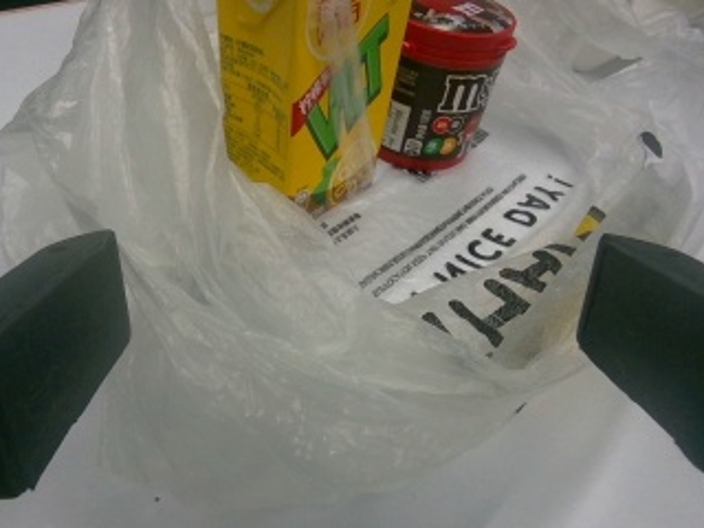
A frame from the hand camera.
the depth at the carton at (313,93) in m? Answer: 0.173
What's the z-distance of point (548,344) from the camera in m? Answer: 0.123
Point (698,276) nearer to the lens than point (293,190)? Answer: yes
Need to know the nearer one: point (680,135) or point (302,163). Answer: point (302,163)
